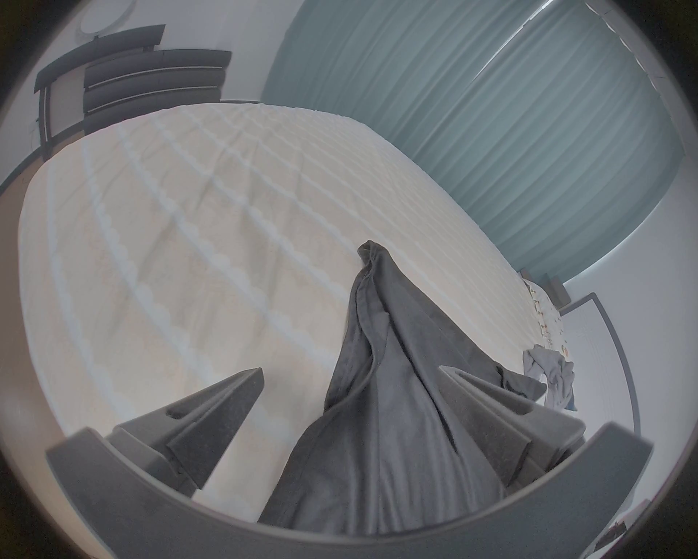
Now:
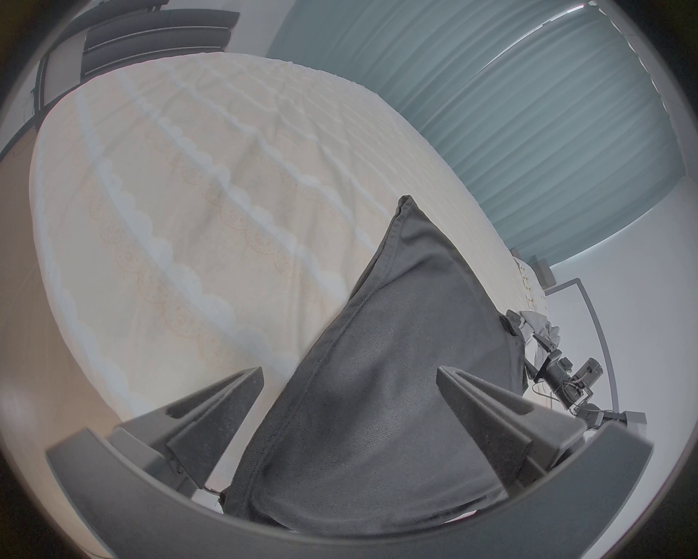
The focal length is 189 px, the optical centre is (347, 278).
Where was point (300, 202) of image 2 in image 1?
[201, 291]
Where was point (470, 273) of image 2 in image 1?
[453, 328]
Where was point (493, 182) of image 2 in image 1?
[494, 201]
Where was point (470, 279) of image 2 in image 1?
[451, 338]
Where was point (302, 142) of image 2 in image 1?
[228, 208]
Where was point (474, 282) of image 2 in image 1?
[457, 340]
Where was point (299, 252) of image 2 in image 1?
[190, 353]
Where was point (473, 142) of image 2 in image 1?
[469, 161]
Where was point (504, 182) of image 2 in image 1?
[506, 199]
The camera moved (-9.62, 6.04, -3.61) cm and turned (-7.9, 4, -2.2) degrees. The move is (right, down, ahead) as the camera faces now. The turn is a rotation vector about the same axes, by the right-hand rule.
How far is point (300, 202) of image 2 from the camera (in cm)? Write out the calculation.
In image 1: (201, 291)
Lens distortion: too large to triangulate
Estimated depth ~ 17.1 cm
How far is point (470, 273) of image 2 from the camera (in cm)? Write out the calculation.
In image 1: (453, 328)
Lens distortion: too large to triangulate
Estimated depth ~ 34.1 cm
